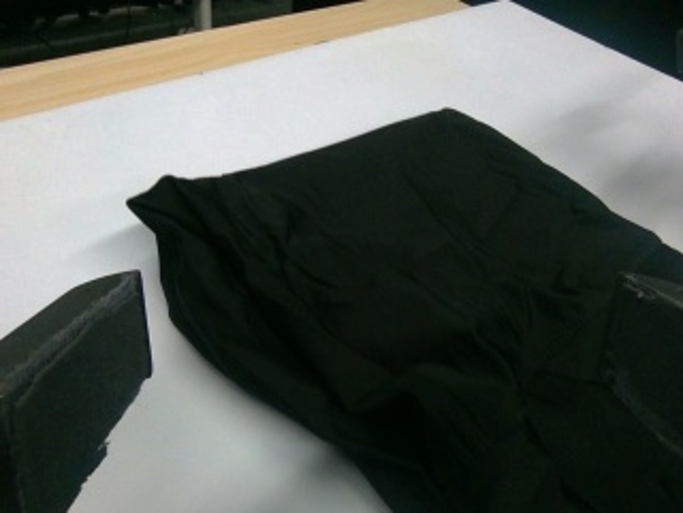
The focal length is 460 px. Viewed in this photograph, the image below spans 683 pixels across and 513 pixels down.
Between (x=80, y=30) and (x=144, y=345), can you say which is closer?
(x=144, y=345)

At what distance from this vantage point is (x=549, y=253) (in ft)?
0.769

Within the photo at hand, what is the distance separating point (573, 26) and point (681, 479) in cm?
49.1

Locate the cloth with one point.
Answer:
[393,281]

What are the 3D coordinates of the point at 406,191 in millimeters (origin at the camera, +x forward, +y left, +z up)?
(246, -34, 34)

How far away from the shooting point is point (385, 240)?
0.220 m

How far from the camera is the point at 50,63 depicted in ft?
1.086

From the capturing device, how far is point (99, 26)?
5.380 feet

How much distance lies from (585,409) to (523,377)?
2.5 centimetres

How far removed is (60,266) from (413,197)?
0.167 metres

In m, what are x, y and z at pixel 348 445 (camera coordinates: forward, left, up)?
(0.149, -0.002, -0.061)

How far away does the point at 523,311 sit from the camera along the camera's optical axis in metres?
0.205

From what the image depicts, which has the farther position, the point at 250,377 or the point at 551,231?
the point at 551,231

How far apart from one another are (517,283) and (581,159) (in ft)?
0.512

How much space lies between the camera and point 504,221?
0.244 m

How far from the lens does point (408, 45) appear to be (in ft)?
1.319

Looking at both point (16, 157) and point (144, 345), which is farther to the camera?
point (16, 157)

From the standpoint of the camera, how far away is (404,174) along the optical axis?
0.837 feet
